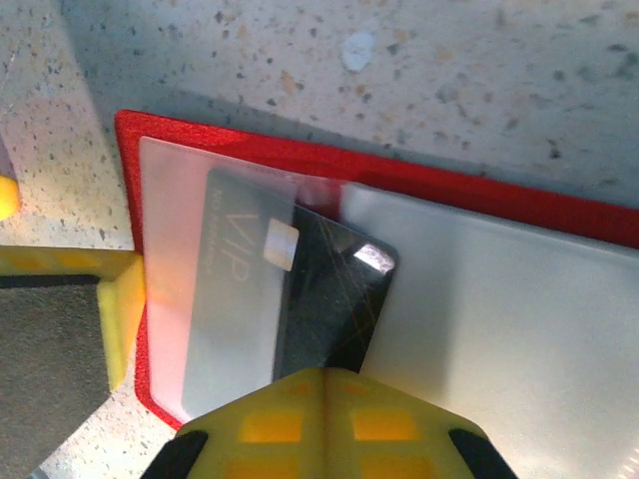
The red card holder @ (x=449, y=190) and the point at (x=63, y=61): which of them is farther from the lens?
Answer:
the point at (x=63, y=61)
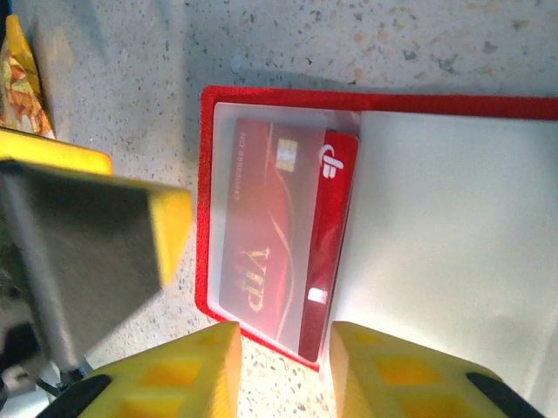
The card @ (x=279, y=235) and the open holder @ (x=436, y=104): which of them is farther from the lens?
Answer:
the card
